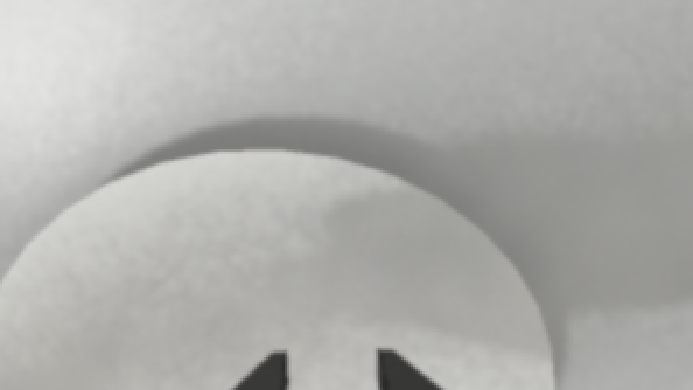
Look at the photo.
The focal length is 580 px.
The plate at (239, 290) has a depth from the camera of 18 centimetres.
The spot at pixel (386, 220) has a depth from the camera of 16 centimetres.
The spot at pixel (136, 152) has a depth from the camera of 16 centimetres.
